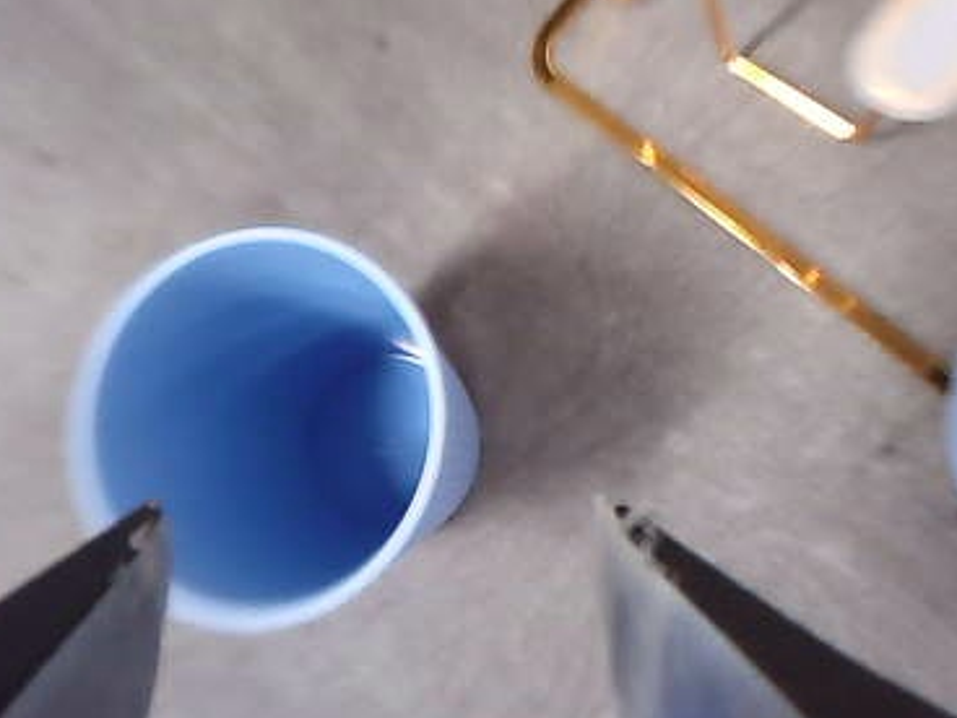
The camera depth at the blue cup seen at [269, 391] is 32.4 cm.
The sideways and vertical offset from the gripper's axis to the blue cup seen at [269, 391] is 3.6 cm to the left and 6.6 cm down.
